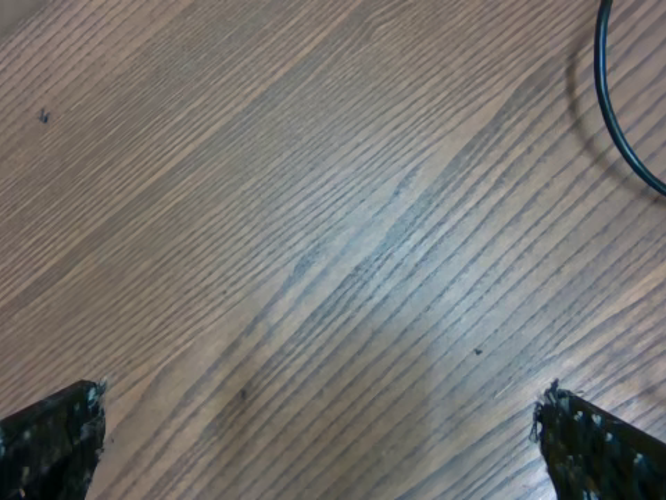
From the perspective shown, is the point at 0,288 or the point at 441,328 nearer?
the point at 441,328

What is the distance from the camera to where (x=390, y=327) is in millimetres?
238

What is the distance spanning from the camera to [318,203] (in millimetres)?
255

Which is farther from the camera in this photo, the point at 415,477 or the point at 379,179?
the point at 379,179

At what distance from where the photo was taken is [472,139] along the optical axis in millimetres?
251

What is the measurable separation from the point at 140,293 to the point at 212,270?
4.5 cm

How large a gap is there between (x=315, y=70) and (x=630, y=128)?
178 mm

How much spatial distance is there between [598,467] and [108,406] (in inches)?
9.71

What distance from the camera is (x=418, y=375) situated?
232 mm

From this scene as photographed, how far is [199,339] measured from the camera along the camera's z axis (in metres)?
0.25

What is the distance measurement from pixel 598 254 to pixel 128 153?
0.27m

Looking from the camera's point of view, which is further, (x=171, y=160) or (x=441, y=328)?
(x=171, y=160)

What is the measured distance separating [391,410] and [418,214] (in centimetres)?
10.4

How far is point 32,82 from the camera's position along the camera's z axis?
293 millimetres

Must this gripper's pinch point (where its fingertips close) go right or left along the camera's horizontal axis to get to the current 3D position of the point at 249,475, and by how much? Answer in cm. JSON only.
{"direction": "left", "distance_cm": 4.2}

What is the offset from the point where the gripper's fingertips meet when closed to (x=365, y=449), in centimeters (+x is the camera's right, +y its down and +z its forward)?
(1.8, 6.7, 13.3)

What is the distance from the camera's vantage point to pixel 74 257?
267 millimetres

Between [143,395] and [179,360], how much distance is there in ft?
0.09

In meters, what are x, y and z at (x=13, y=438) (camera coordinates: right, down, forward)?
(-0.050, 0.029, 0.069)

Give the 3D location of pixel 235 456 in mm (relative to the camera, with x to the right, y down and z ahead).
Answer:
(-51, 108, 235)

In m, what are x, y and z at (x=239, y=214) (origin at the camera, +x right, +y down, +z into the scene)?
(-0.054, -0.020, 0.259)

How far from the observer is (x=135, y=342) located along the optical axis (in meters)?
0.25

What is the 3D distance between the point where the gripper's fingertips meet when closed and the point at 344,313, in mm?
147

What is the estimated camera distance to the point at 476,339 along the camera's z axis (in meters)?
0.23

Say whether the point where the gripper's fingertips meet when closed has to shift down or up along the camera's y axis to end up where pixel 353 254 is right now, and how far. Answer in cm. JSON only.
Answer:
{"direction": "up", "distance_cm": 3.1}
